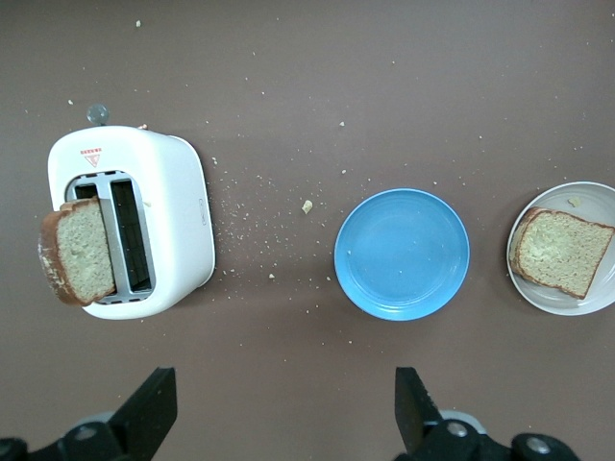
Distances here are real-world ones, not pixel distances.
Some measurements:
Straight-line distance, pixel (326, 215) to pixel (277, 286)? approx. 13.5 cm
Straight-line distance, pixel (41, 107) to pixel (563, 162)? approx. 78.4 cm
Straight-line distance, pixel (281, 304) to pixel (550, 88)? approx. 50.7 cm
Along the viewing direction, how far away is pixel (149, 241)? approx. 41.3 cm
distance camera pixel (281, 304) approx. 58.7 cm
Estimate the camera's range to pixel (277, 286). approx. 58.3 cm
